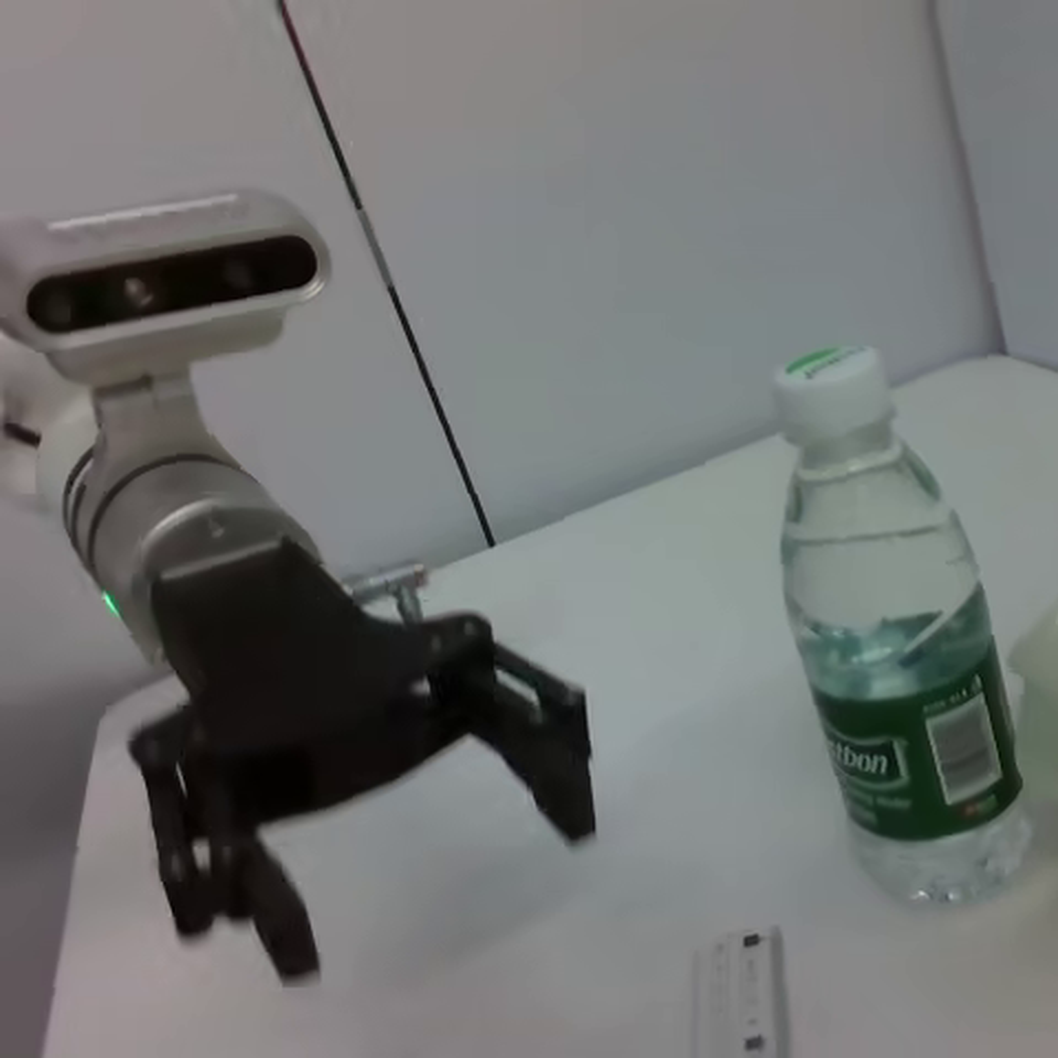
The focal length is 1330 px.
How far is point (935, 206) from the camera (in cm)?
84.6
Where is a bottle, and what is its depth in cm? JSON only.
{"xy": [891, 704], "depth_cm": 39.3}
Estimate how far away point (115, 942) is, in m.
0.538
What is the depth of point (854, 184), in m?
0.827
